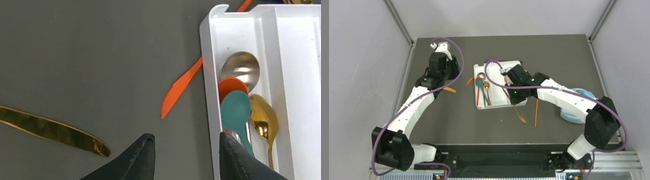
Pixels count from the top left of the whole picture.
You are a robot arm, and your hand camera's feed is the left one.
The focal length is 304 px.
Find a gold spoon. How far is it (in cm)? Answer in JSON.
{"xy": [264, 118], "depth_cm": 34.2}
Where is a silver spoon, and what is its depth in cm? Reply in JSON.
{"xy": [240, 66], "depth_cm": 32.6}
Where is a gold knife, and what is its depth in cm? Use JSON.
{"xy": [32, 123], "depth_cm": 30.4}
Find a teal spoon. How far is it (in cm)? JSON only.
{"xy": [235, 109], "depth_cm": 31.7}
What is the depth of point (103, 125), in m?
0.32
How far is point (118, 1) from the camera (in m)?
0.34
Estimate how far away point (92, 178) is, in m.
0.09
